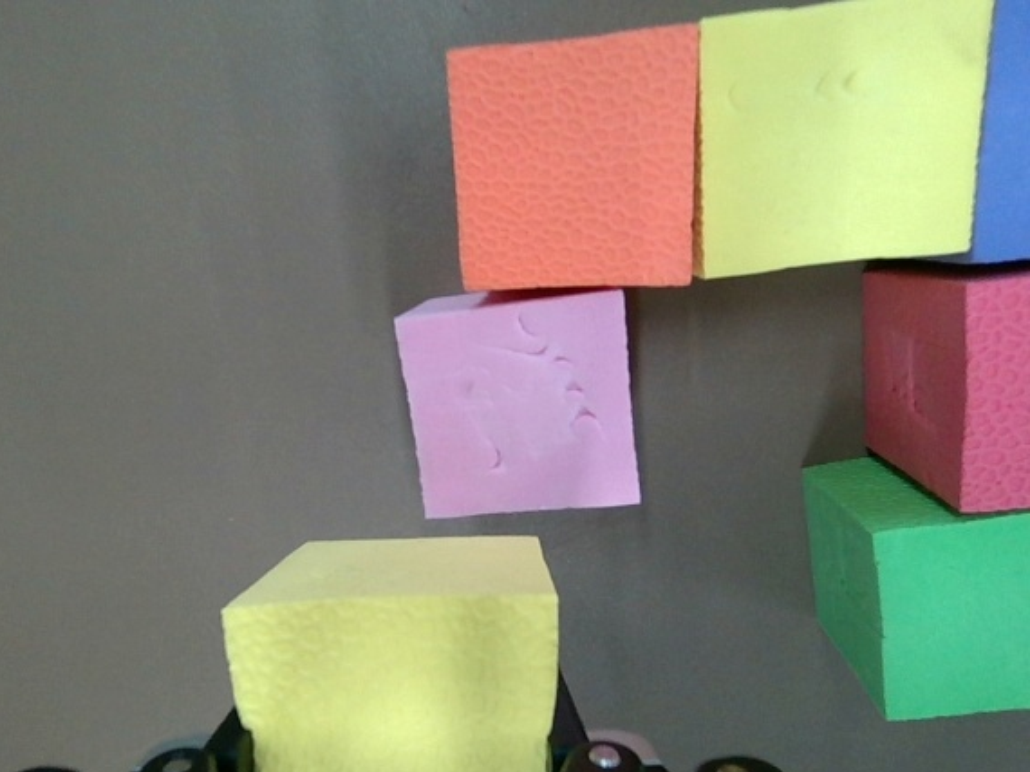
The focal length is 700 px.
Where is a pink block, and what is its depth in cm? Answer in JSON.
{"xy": [519, 402], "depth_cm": 19.6}
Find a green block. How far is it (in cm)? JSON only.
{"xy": [922, 590], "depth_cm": 19.2}
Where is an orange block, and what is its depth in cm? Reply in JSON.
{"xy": [570, 161], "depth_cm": 17.5}
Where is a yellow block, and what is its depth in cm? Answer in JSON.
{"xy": [393, 706], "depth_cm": 12.2}
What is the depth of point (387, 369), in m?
0.260
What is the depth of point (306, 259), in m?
0.253
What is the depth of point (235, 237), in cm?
25.4
